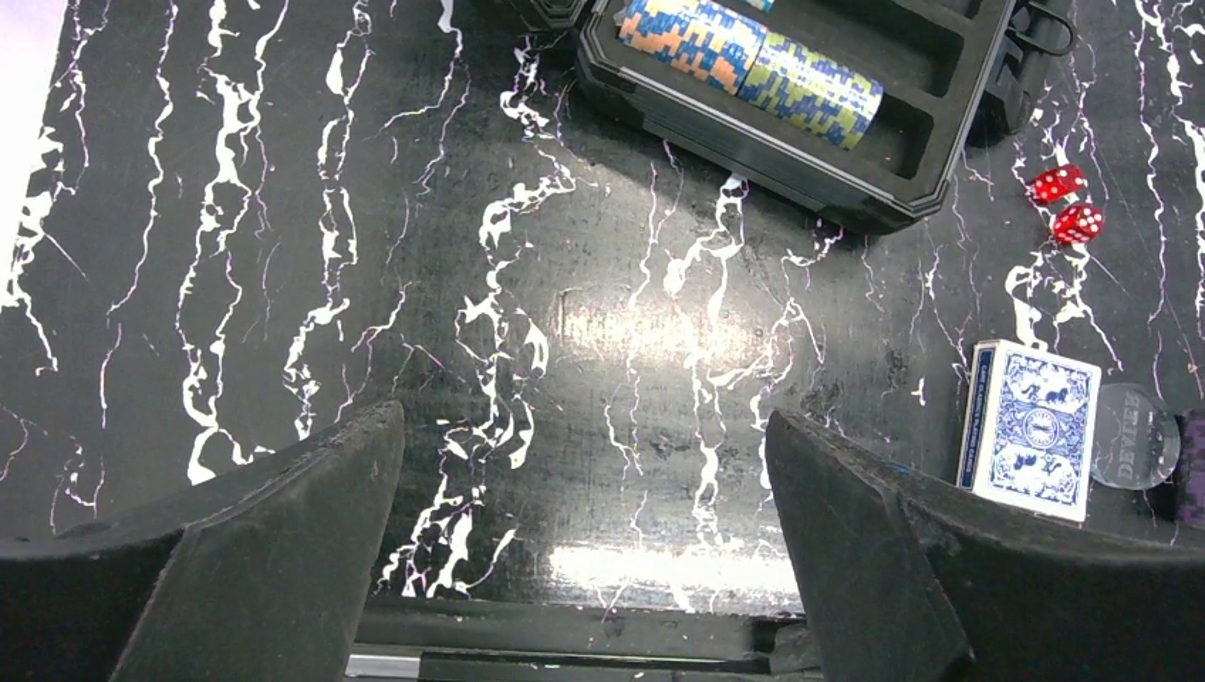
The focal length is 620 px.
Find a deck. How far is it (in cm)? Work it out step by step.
Location: (1033, 426)
Edge pixels: (966, 422), (1093, 438)
Apparent span = √((1093 - 966)² + (438 - 422)²) = 128 px
True span ≈ 7.1 cm
Depth = focal length × true span / apparent span = 620 × 7.1 / 128 = 34.4 cm
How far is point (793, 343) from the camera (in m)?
0.355
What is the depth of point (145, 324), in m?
0.320
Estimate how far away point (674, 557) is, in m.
0.333
